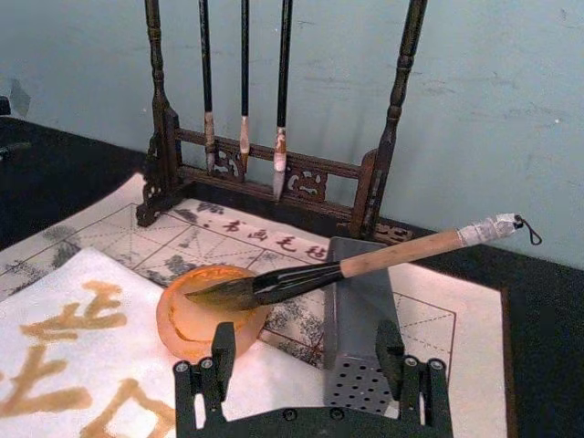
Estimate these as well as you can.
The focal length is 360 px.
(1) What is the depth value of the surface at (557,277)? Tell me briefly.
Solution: The distance from the camera to the surface at (557,277) is 39.1 centimeters.
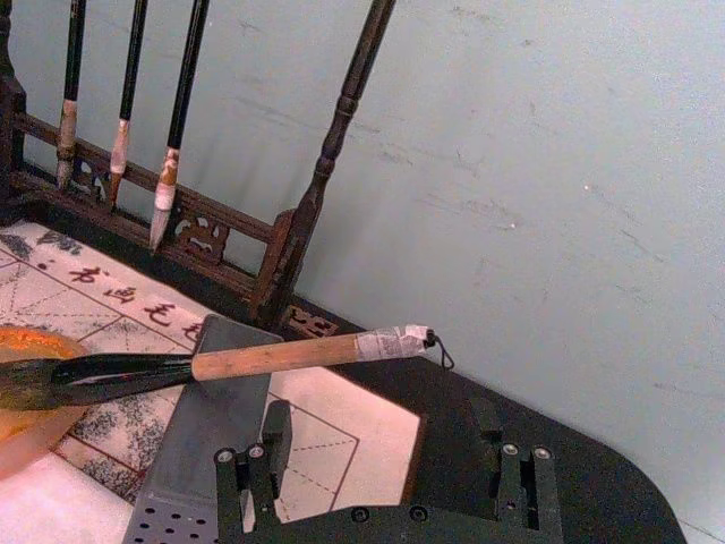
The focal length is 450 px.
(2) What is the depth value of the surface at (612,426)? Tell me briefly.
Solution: The distance from the camera to the surface at (612,426) is 42.5 centimeters.
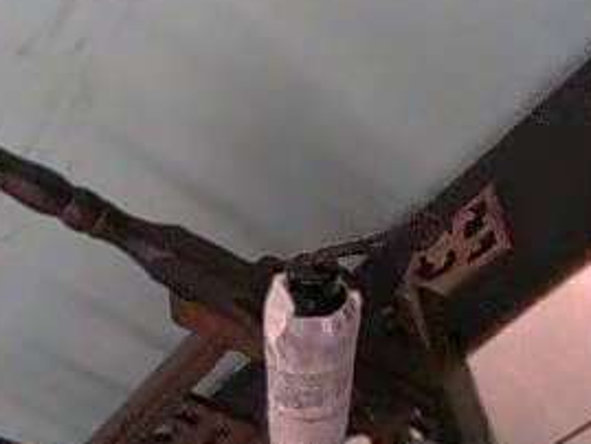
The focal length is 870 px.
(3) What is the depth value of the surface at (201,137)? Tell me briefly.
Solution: The distance from the camera to the surface at (201,137) is 37.6 centimeters.
